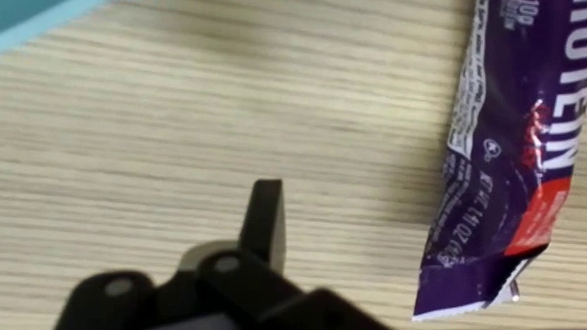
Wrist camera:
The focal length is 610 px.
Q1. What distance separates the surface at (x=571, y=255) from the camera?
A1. Maybe 23.4 cm.

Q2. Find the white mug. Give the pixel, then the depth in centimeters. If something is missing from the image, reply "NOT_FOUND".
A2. NOT_FOUND

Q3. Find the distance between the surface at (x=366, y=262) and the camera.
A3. Approximately 22.6 cm.

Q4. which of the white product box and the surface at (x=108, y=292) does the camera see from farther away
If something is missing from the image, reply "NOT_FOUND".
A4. NOT_FOUND

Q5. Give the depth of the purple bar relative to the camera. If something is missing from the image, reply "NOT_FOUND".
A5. Its depth is about 14.6 cm.

